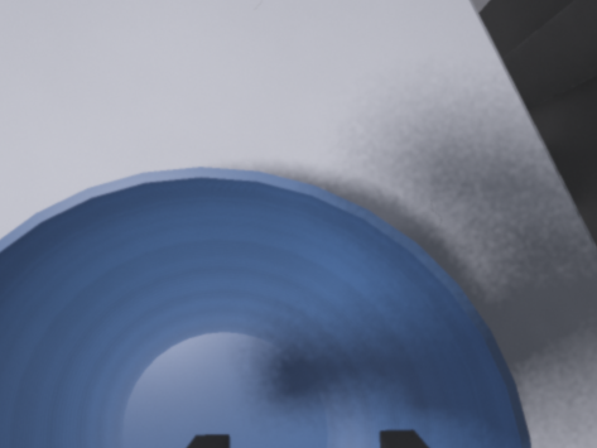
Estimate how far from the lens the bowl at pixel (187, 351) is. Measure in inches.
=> The bowl at pixel (187, 351) sits about 7.8 inches away.
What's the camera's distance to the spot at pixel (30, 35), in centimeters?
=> Close to 20.1 centimeters.
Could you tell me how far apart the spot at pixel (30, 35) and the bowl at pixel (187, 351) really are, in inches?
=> Straight line: 5.4 inches.
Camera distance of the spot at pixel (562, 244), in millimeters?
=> Estimated at 203 millimeters.
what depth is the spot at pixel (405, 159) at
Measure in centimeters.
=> It's 20.3 centimeters away.
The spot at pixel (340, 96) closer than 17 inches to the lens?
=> yes
